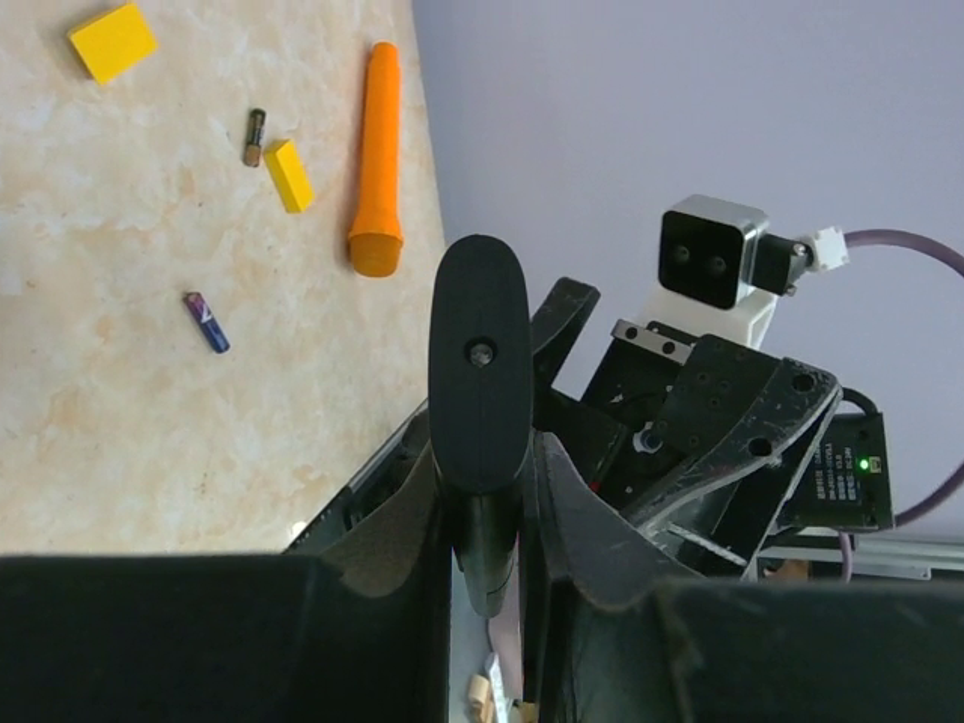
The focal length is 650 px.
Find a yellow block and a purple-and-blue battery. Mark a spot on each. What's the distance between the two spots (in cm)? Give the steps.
Yellow block: pixel (280, 157), depth ≈ 48.4 cm
Purple-and-blue battery: pixel (196, 302), depth ≈ 40.6 cm
Gap across the image ≈ 11.8 cm
Depth gap = 48.4 − 40.6 = 7.8 cm
Straight-line distance = √(gap across the image² + depth gap²) = √(11.8² + 7.8²) = 14.1 cm
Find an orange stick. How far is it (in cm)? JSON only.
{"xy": [377, 229], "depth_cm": 57.8}
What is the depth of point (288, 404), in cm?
50.6
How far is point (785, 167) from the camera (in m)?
0.743
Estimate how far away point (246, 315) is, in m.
0.460
